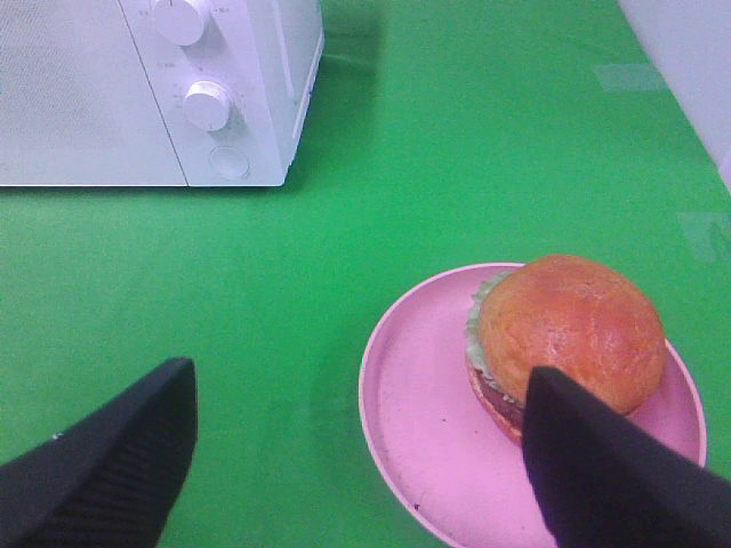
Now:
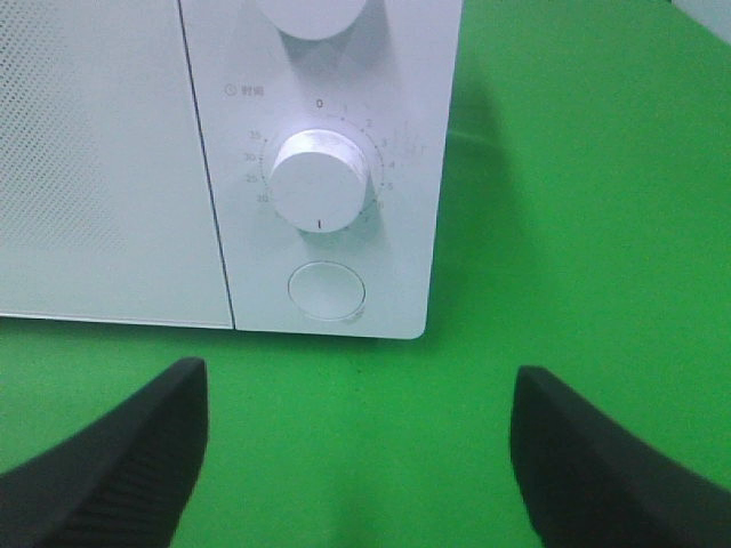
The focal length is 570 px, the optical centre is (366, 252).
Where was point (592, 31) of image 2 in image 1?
out of view
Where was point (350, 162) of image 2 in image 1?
[217, 97]
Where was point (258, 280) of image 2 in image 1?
[193, 158]
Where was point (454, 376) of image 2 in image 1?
[304, 204]
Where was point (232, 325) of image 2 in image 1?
[186, 184]
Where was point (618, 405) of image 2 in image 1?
[384, 213]
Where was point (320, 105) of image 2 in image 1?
[201, 70]
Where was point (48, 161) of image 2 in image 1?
[82, 103]
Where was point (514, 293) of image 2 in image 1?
[351, 161]
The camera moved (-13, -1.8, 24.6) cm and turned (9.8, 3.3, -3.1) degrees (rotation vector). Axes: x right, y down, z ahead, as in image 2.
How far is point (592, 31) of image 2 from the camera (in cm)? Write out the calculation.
Match in image 1: out of view, so can't triangulate
Depth ≈ 71.3 cm
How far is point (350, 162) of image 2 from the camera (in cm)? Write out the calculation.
Match in image 1: (217, 97)
Lens distortion: small
With the camera's turn undone = (217, 97) rotated by (-9.8, -3.3, 3.1) degrees = (193, 188)
Parallax in x = 193 − 350 = -157 px
Pixels from centre = 193 − 366 = -173 px
Depth = (focal length × move right − pixels from centre × move ahead) / parallax = (570 × (-13) − (-173) × 24.6) / (-157) = (-7410 − (-4255.8)) / (-157) = -3154.2 / (-157) = 20.1 cm
